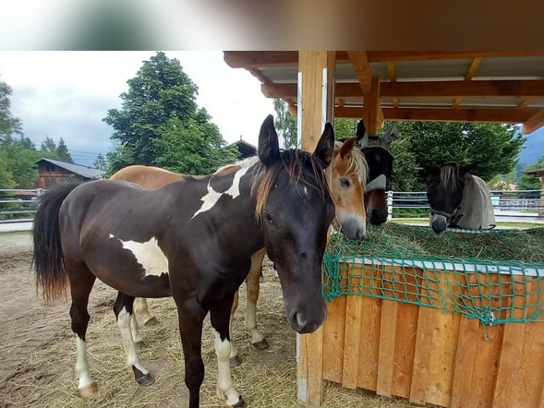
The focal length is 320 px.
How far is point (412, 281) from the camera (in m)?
1.774
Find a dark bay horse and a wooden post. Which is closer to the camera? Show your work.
Dark bay horse: pixel (191, 251), depth ≈ 153.7 cm
Wooden post: pixel (308, 139), depth ≈ 175.2 cm
Depths: 153.7 < 175.2
Closer: dark bay horse
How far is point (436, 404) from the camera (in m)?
1.816
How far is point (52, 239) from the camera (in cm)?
206.0
